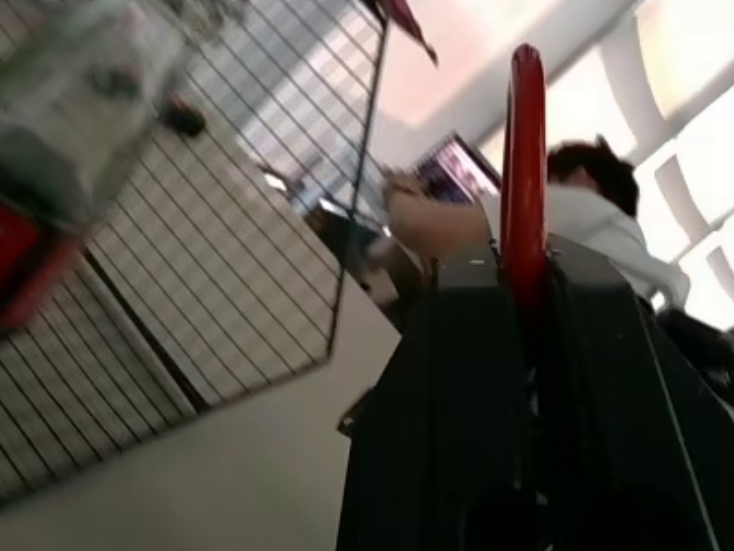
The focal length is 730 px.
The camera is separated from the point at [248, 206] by 712 millimetres.
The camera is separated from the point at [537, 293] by 83 millimetres.
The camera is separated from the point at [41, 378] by 316 millimetres.
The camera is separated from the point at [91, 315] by 379 millimetres.
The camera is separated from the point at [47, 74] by 188 millimetres.
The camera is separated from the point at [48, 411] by 305 millimetres.
